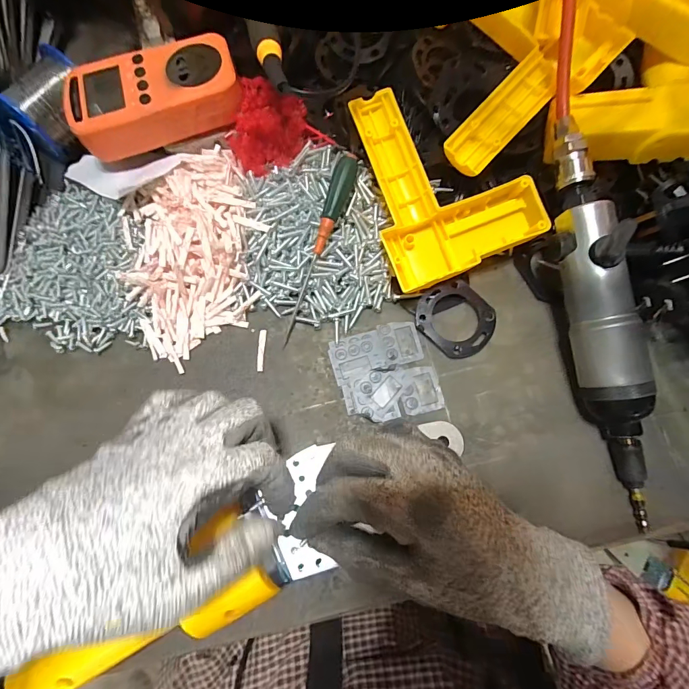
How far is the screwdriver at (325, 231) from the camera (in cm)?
29.6
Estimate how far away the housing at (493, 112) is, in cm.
28.5
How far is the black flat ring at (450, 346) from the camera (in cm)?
29.3
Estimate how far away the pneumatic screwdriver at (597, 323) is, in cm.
25.9
